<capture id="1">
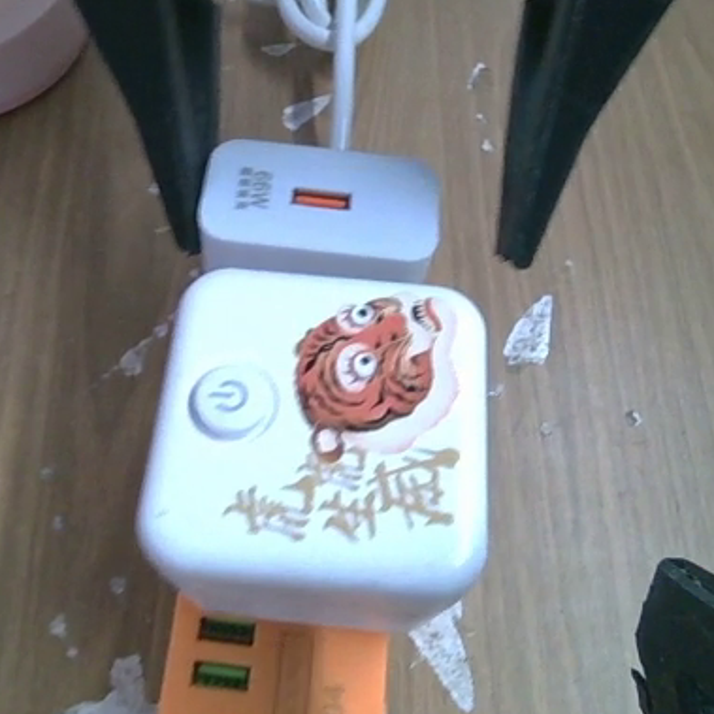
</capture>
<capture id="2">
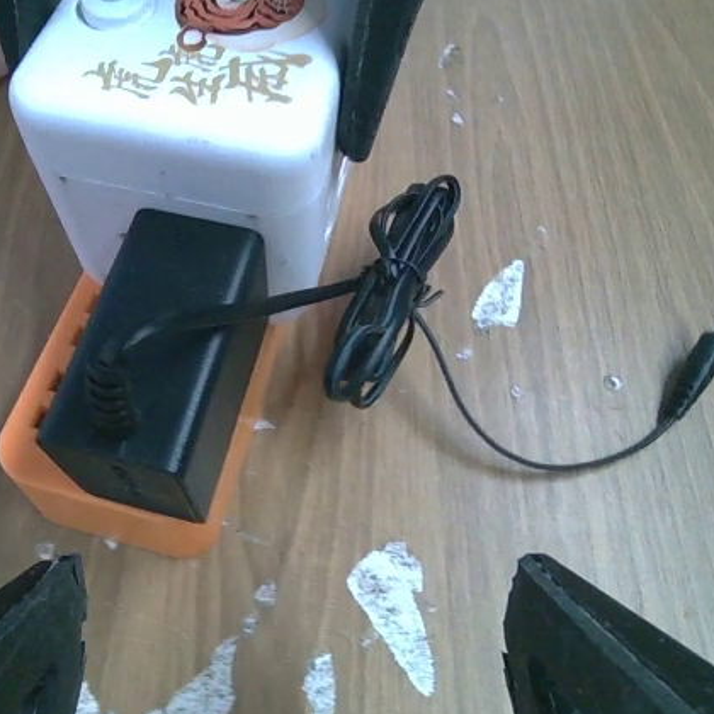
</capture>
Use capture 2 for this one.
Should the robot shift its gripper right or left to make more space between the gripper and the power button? right
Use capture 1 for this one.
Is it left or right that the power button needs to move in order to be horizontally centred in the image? right
